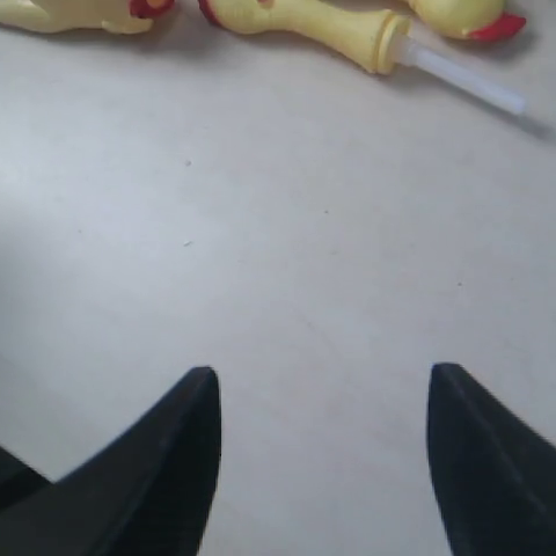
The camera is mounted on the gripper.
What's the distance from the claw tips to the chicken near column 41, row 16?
Estimated at 0.432 metres.
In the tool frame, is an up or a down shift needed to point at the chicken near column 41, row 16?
Move the gripper up.
